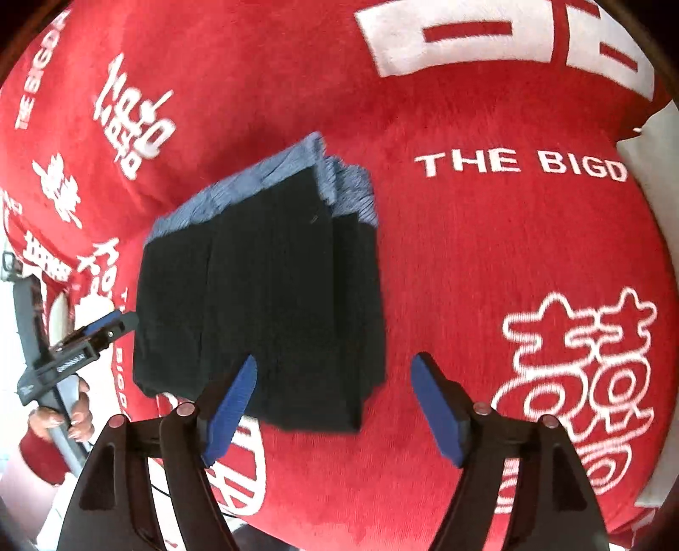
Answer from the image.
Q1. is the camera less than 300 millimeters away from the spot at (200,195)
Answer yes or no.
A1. yes

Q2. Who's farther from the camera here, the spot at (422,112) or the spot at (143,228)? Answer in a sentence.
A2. In terms of distance to the camera, between the spot at (422,112) and the spot at (143,228) the larger belongs to the spot at (143,228).

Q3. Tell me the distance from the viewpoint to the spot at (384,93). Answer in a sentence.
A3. Along the camera's viewing axis, the spot at (384,93) is 185 millimeters out.

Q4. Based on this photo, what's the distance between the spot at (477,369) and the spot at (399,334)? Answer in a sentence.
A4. The spot at (399,334) lies at a distance from the spot at (477,369) of about 66 millimeters.

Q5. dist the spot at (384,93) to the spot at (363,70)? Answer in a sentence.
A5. Measured in 3D, the distance from the spot at (384,93) to the spot at (363,70) is 32 millimeters.

